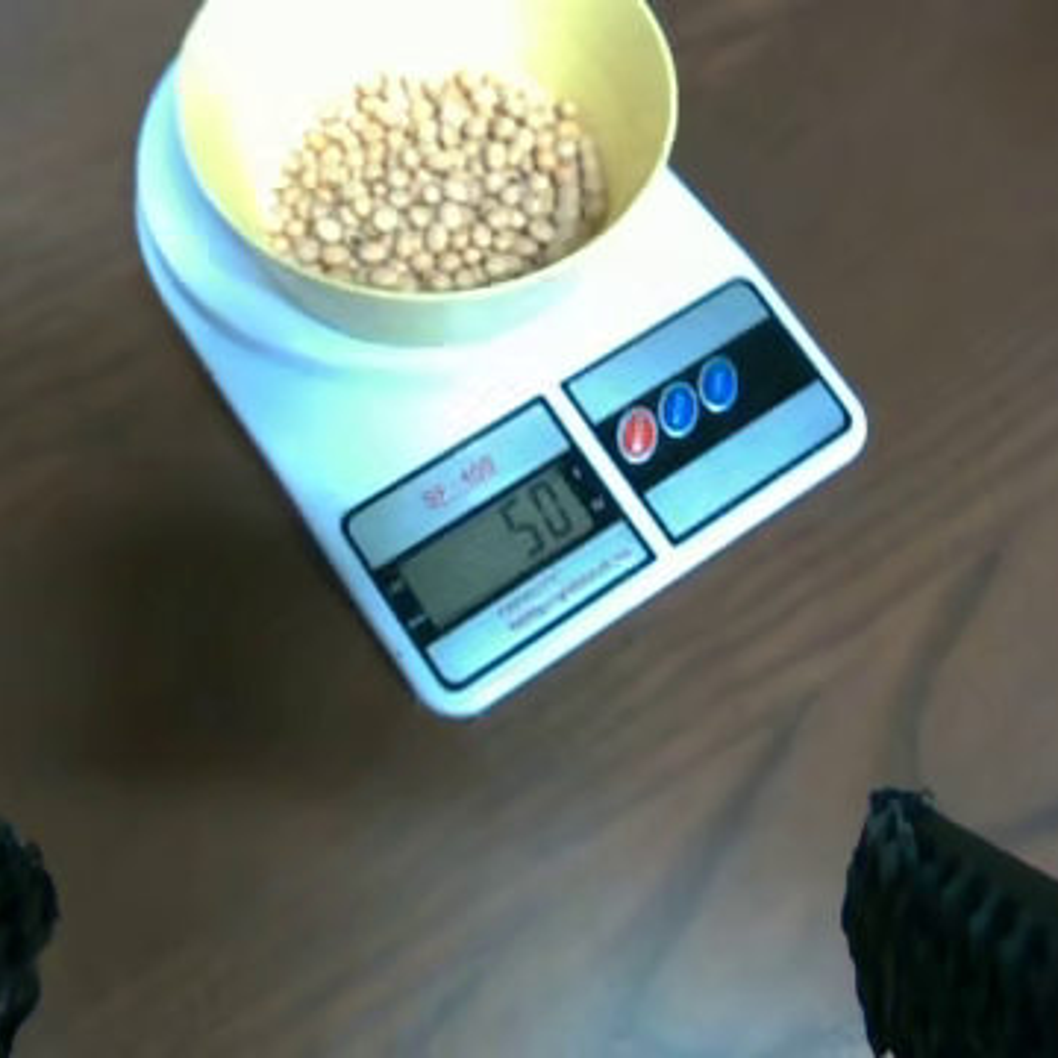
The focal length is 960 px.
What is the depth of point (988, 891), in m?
0.076
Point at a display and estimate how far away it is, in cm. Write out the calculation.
Position in the image: (498, 545)
Edge pixels: (418, 596), (574, 497)
Size in pixels = √((574 − 418)² + (596 − 497)²) = 185 px
Real size ≈ 5.1 cm
Distance from the camera = focal length × real size / size in pixels = 960 × 5.1 / 185 = 26.5 cm
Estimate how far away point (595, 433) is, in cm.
26.7
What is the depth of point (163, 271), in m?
0.276
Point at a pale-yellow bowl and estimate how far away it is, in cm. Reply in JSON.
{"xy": [277, 54], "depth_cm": 25.7}
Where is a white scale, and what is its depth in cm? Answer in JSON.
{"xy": [518, 471], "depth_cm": 26.3}
